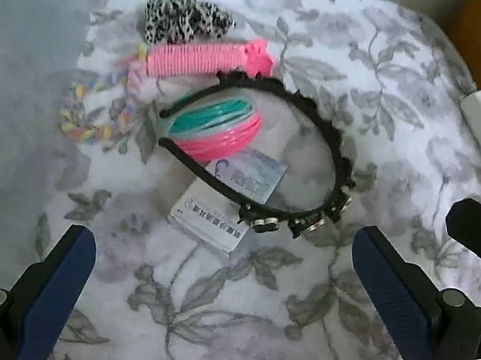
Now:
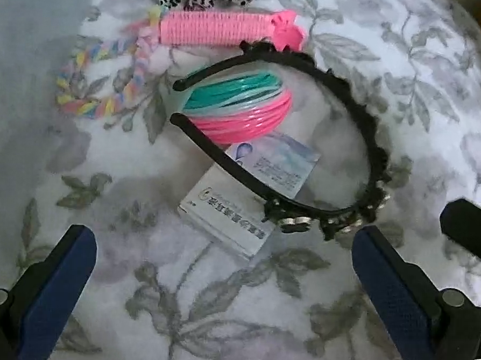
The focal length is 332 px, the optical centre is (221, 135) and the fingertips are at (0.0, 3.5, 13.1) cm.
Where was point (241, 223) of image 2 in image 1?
[221, 225]
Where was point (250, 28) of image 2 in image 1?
[226, 58]
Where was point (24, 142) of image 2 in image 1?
[33, 164]
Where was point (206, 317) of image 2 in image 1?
[196, 308]
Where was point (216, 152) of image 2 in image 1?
[196, 167]
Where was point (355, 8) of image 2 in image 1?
[324, 31]
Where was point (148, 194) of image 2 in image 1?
[143, 206]
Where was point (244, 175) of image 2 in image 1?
[220, 186]
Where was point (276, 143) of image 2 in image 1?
[248, 158]
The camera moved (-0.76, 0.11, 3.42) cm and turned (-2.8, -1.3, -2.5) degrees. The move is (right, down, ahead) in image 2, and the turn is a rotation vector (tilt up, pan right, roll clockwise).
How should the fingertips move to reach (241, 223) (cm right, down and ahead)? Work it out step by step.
In image 1: (221, 225)
Lens distortion: small
With the camera's turn undone = (221, 225) rotated by (2.8, 1.3, 2.5) degrees = (225, 208)
Parallax in x = 225 - 241 = -16 px
Pixels from centre = 225 - 221 = 4 px
Depth = (focal length × move right - pixels from centre × move ahead) / parallax = (332 × (-0.76) - 4 × 3.42) / (-16) = (-252.32 - 13.68) / (-16) = -266 / (-16) = 16.6 cm
Right of the camera = (x - centre x) × depth / focal length = (241 - 221) × 16.6 / 332 = 1.0 cm
Down from the camera = (y - centre y) × depth / focal length = (223 - 135) × 16.6 / 332 = 4.4 cm
Offset = (right, down, depth) - fingertips = (1.0, 4.4, 16.6) - (0.0, 3.5, 13.1) = (1.0, 0.9, 3.5) cm
Between the fingers? no
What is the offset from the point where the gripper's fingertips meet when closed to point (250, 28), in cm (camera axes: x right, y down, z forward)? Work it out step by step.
In image 1: (226, 58)
Lens distortion: small
With the camera's turn undone = (226, 58) rotated by (2.8, 1.3, 2.5) degrees = (237, 41)
Parallax in x = 237 - 250 = -13 px
Pixels from centre = 237 - 221 = 16 px
Depth = (focal length × move right - pixels from centre × move ahead) / parallax = (332 × (-0.76) - 16 × 3.42) / (-13) = (-252.32 - 54.72) / (-13) = -307.04 / (-13) = 23.6 cm
Right of the camera ≈ 2.2 cm
Down from the camera ≈ -7.9 cm
Offset = (right, down, depth) - fingertips = (2.2, -7.9, 23.6) - (0.0, 3.5, 13.1) = (2.2, -11.4, 10.5) cm
Between the fingers? no
